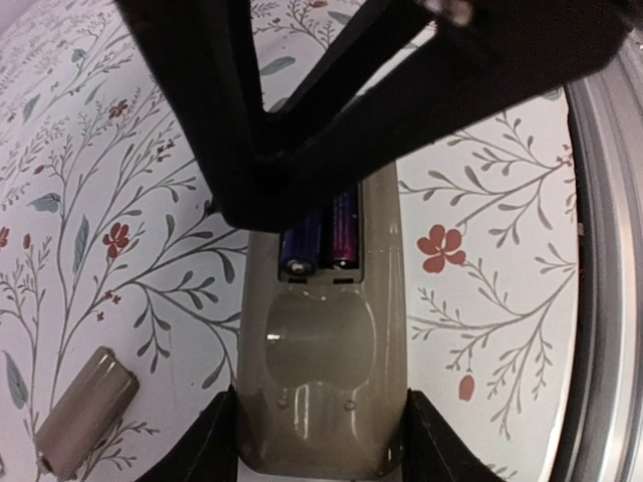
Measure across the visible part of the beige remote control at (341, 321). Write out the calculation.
Actual size: about 4.7 cm
Edges: (241, 324), (404, 320)
Size in pixels = sqrt((404 - 241)^2 + (324 - 320)^2) = 163 px
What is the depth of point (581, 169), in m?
0.130
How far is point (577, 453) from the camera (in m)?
0.083
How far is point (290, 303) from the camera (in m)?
0.091
